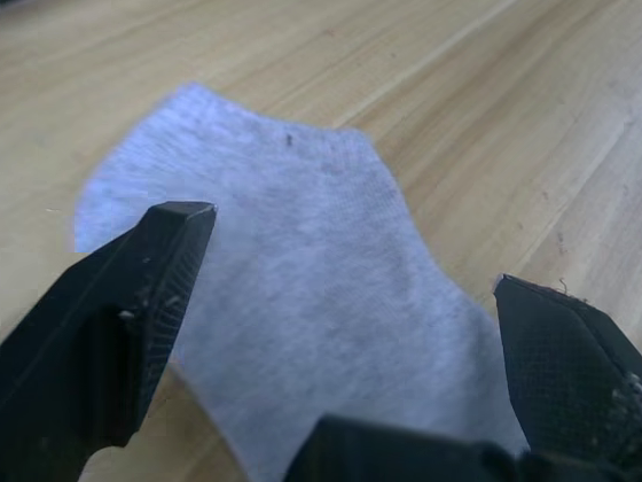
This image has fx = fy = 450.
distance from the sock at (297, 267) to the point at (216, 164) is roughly 4 cm
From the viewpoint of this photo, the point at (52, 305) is 6 cm away.
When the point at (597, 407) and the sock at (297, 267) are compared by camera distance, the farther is the sock at (297, 267).
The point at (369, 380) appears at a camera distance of 10 cm.
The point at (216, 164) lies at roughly 13 cm from the camera.
